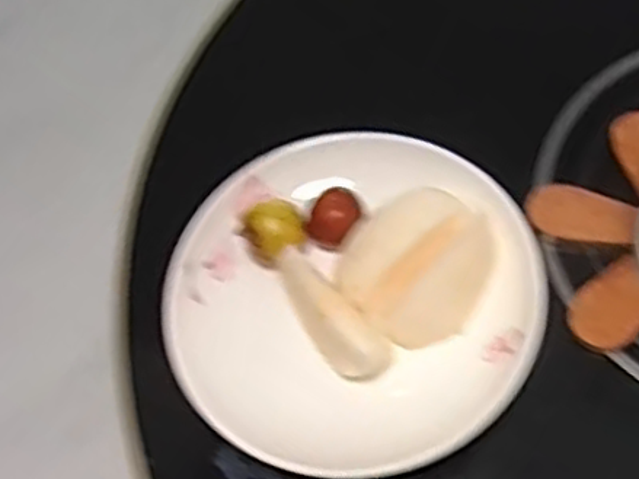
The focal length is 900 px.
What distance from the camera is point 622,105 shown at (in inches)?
22.41

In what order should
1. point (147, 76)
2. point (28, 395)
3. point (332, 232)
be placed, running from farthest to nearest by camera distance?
point (147, 76), point (28, 395), point (332, 232)

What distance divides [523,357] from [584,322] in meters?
0.05

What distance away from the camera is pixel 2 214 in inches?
26.11

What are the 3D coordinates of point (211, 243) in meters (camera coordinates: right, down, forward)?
(-0.065, 0.003, 0.545)

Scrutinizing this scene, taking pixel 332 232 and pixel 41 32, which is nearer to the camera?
pixel 332 232

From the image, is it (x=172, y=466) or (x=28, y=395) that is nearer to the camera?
(x=172, y=466)

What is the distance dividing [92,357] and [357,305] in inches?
7.75

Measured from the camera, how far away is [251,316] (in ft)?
1.72

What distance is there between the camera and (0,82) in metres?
0.73

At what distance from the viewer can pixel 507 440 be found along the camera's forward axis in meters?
0.51

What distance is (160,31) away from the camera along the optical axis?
743mm

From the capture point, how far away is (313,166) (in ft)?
1.82

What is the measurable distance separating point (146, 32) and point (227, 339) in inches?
13.02

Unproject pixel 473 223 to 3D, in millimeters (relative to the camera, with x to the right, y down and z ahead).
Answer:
(88, -9, 510)

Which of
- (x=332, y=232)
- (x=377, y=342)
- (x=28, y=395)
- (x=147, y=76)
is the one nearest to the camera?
(x=377, y=342)

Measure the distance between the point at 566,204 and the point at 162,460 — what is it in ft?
0.92

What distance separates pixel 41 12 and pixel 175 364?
1.300ft

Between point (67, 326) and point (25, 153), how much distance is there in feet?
0.51

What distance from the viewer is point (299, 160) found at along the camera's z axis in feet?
1.82

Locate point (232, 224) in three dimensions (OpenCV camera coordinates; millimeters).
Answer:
(-53, -9, 552)

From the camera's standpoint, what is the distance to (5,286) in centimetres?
63.5
